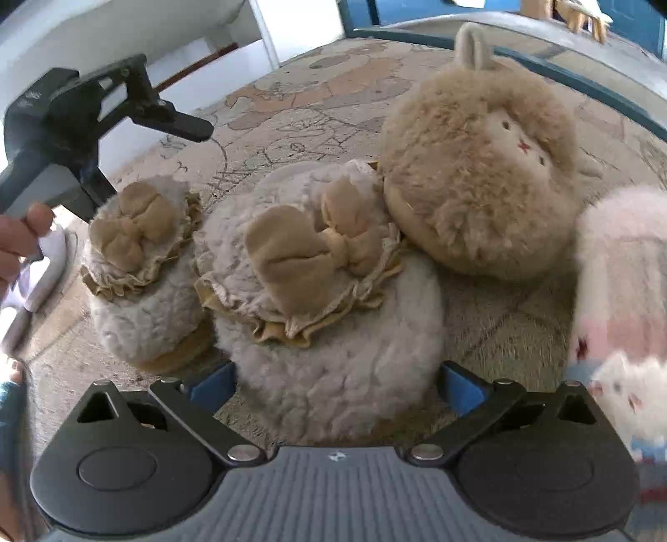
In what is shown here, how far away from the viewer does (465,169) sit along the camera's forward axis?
11.8cm

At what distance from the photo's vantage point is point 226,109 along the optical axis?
0.443m

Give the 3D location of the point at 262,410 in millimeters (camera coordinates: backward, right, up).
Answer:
(-136, -34, -57)

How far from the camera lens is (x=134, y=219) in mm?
157

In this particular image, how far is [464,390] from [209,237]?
0.455 feet

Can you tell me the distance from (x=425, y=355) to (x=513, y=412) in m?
0.065

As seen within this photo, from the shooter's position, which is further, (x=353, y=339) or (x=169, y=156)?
(x=169, y=156)

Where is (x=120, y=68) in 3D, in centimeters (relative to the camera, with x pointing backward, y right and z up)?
(-11.1, -12.1, 12.4)

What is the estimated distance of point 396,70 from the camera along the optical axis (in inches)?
15.70

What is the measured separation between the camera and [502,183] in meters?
0.114

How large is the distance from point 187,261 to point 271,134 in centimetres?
24.9

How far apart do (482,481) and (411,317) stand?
0.100 metres

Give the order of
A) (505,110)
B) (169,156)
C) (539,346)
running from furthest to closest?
(169,156) > (539,346) > (505,110)

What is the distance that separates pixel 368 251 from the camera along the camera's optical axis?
0.138 metres

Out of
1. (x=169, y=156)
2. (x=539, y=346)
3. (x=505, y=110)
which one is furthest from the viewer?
(x=169, y=156)

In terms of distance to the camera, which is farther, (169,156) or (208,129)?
(169,156)

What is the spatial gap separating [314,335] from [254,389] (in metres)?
0.038

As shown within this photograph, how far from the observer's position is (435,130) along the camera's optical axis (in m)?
0.121

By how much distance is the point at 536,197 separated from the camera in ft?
0.366

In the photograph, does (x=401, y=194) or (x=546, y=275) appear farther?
(x=546, y=275)

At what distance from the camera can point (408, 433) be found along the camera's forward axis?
14.8cm

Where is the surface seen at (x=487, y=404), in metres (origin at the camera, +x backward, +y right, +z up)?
(-0.073, 0.041, -0.031)

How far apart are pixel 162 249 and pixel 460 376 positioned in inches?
6.64
